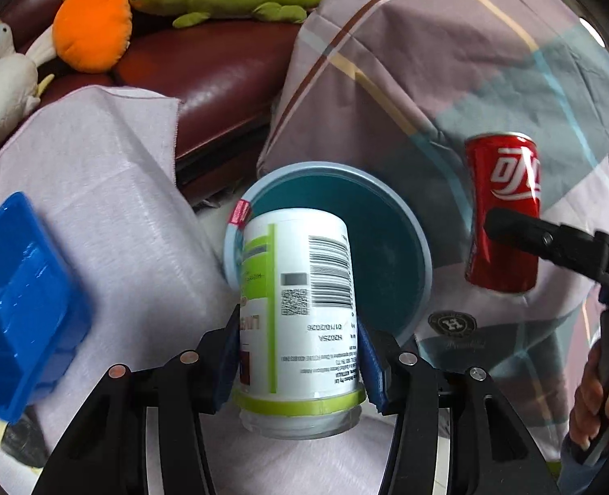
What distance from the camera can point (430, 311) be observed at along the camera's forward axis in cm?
33.4

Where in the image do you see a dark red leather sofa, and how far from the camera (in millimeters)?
[218,71], 360 millimeters

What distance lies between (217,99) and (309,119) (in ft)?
0.684

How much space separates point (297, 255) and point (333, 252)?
1.5cm

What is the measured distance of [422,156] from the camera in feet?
0.784

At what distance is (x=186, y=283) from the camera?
0.148 m

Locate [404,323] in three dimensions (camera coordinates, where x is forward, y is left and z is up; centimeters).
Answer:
(24.5, -10.8, -8.1)

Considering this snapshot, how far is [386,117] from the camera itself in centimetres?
23.8

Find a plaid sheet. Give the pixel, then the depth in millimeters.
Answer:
(425, 79), 191 millimeters

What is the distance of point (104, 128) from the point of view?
0.594 feet

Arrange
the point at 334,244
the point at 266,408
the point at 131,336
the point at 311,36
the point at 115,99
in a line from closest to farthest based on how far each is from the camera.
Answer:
the point at 266,408 → the point at 334,244 → the point at 131,336 → the point at 311,36 → the point at 115,99

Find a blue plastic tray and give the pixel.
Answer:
[24,294]

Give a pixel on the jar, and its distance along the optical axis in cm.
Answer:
[300,302], 8.4 cm

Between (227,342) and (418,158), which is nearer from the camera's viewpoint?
(227,342)

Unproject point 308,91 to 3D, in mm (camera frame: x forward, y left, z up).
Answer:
(244, -6, 177)

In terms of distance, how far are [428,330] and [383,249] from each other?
166mm

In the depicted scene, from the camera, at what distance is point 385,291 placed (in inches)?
13.42

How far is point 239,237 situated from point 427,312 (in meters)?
0.290

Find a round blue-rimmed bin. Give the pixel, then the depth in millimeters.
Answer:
(385, 237), 332 millimeters

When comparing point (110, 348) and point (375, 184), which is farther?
point (375, 184)

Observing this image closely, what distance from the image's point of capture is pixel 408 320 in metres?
0.242

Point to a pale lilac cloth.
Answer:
[113,197]

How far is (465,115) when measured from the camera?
0.620ft
